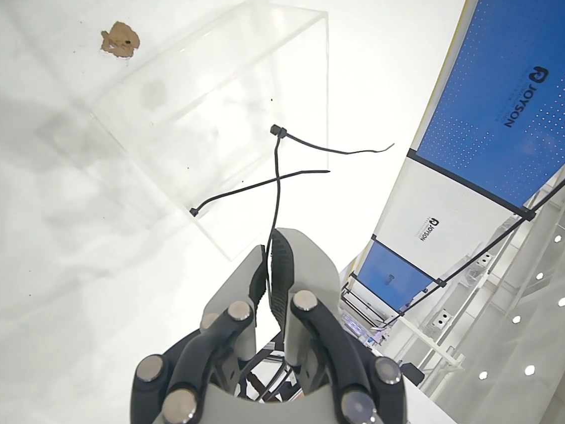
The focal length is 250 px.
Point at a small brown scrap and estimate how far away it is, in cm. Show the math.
Pixel: (119, 39)
Edges: (113, 54), (126, 24)
Size in the image = sqrt((126 - 113)^2 + (54 - 24)^2) = 33 px
True size ≈ 1.3 cm
Depth = focal length * true size / size in the image = 250 * 1.3 / 33 = 9.8 cm
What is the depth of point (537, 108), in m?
1.228
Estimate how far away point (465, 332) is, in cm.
426.9
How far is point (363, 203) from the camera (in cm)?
44.1
